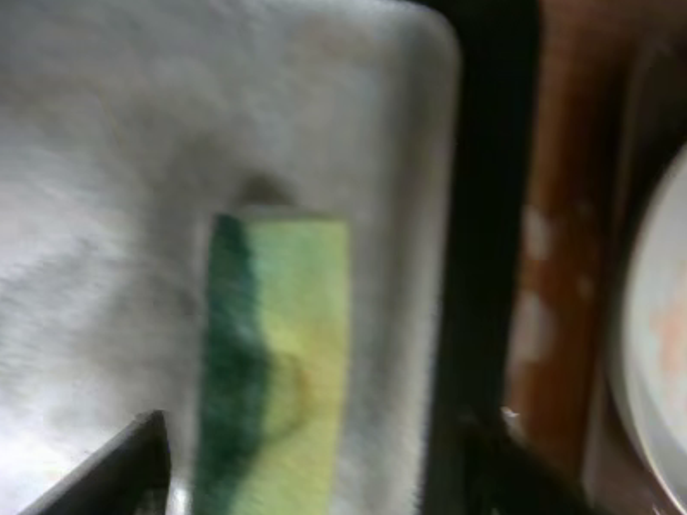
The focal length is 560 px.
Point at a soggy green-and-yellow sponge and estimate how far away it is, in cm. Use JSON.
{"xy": [278, 267], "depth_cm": 13.4}
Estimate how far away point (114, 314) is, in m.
0.172
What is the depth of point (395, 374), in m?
0.192
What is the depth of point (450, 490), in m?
0.182
